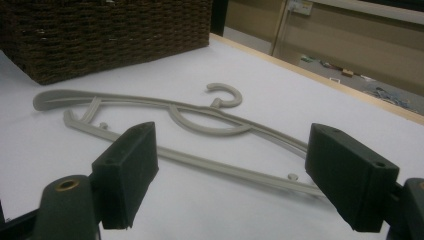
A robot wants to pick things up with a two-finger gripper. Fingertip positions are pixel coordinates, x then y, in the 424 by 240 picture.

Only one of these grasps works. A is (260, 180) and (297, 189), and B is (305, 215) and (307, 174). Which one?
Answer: B

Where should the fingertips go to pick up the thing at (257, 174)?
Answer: [[279, 198], [281, 173]]

